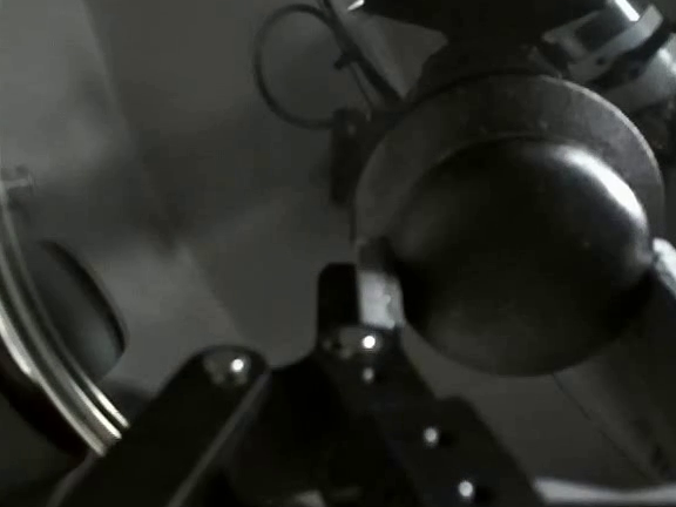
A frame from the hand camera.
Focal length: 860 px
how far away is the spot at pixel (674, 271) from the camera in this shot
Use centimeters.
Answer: 15.2
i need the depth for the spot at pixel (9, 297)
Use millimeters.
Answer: 233
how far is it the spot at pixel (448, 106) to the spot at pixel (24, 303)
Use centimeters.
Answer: 13.3
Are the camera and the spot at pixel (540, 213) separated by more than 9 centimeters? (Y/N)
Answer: Y
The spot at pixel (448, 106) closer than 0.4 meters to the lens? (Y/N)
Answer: Y
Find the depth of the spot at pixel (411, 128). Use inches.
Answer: 6.6
